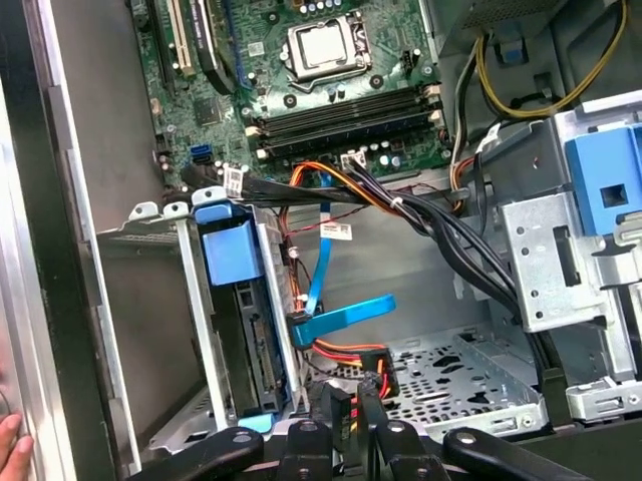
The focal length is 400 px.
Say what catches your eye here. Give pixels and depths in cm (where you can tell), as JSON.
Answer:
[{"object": "black cable connector", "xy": [375, 365]}, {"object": "blue flat cable", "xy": [341, 322]}, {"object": "disk", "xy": [248, 347], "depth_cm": 20.1}]

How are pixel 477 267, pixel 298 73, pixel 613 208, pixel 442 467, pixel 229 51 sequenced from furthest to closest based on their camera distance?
pixel 298 73, pixel 229 51, pixel 477 267, pixel 613 208, pixel 442 467

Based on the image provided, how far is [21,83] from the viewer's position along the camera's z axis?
18.3 centimetres

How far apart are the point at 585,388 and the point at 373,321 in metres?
0.184

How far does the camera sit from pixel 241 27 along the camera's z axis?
34.1cm

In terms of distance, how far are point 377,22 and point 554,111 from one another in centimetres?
16.0

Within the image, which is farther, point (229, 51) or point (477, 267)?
point (229, 51)

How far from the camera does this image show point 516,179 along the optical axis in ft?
0.774

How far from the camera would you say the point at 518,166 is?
0.752 feet

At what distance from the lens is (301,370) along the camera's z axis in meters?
0.225

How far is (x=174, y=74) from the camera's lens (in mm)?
341

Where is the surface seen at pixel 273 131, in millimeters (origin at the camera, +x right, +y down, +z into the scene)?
(-38, -95, 329)

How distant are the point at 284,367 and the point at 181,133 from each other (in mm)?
230

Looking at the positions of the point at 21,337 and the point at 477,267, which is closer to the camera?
the point at 477,267

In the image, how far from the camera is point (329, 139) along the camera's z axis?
312 mm

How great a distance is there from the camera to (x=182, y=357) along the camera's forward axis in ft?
1.001

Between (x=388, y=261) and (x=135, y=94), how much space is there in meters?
0.255

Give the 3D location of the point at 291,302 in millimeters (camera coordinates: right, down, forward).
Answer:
(-17, 35, 247)
